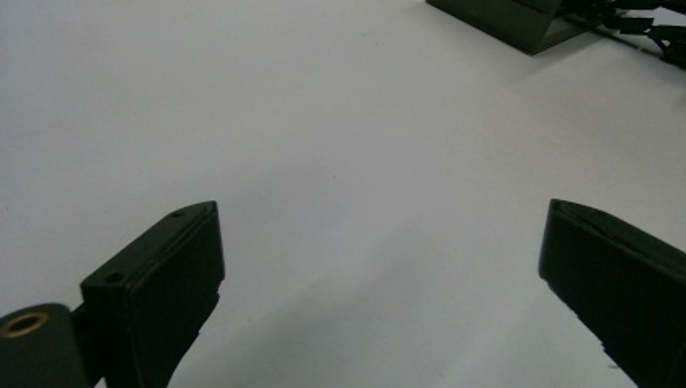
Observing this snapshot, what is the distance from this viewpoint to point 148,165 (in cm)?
17.1

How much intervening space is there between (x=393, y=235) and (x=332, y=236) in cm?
2.8

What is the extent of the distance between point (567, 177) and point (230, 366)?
0.659ft

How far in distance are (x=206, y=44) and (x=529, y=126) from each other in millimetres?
238

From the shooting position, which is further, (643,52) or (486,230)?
(643,52)

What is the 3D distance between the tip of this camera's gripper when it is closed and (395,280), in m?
0.044

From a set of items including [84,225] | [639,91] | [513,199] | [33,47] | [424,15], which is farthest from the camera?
[424,15]

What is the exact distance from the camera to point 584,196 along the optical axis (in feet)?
0.631

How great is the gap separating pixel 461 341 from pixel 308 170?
0.105 metres

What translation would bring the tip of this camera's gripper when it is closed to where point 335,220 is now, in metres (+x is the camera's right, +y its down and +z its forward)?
(-0.013, 0.006, 0.049)

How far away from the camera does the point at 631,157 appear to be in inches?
8.81

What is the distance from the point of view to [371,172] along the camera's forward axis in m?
0.186

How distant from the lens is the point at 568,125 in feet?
0.790

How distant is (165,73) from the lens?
22.7 centimetres

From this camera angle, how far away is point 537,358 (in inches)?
5.06

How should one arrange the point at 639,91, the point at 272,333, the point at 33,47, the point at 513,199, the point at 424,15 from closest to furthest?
1. the point at 272,333
2. the point at 513,199
3. the point at 33,47
4. the point at 639,91
5. the point at 424,15

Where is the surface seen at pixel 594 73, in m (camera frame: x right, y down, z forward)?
(0.220, -0.104, 0.301)

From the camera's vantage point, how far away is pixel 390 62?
0.894 feet

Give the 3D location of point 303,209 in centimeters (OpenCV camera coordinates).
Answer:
(-1.8, 0.7, 16.4)

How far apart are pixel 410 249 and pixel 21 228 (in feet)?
0.527

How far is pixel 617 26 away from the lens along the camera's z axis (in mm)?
354

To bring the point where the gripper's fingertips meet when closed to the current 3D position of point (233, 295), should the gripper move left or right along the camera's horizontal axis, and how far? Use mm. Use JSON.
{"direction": "left", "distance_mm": 51}

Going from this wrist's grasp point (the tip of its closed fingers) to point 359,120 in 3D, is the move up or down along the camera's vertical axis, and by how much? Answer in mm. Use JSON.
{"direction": "up", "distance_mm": 52}

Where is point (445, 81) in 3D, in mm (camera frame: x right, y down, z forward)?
(78, -84, 261)

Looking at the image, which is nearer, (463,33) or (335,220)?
(335,220)

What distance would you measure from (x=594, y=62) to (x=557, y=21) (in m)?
0.051
